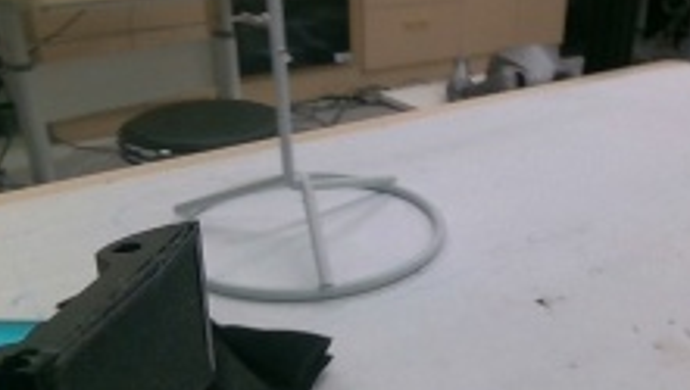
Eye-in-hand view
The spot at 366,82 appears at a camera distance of 3.24 m.
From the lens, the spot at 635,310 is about 0.26 m away.
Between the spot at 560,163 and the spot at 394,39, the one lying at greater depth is the spot at 394,39.
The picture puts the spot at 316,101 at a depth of 3.09 m.
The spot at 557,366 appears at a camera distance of 0.23 m.
